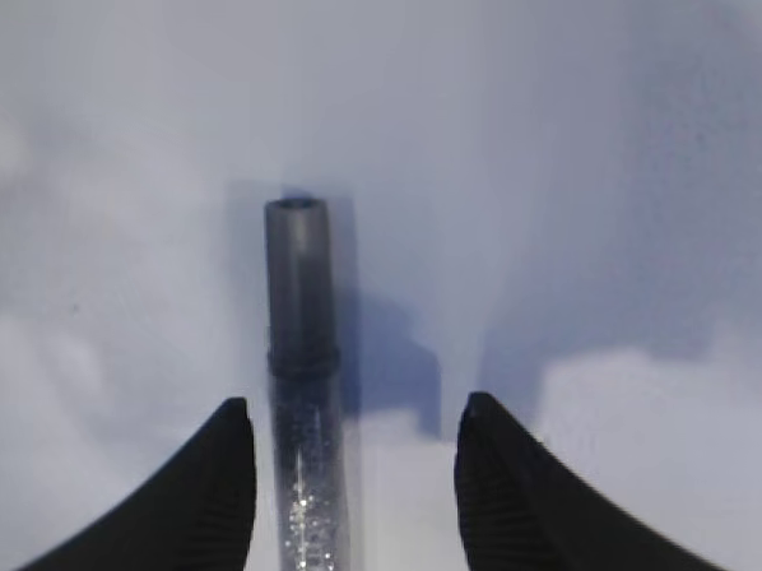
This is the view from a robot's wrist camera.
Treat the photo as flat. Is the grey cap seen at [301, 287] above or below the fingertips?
Above

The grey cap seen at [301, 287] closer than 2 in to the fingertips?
Yes

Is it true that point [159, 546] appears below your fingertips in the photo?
Yes

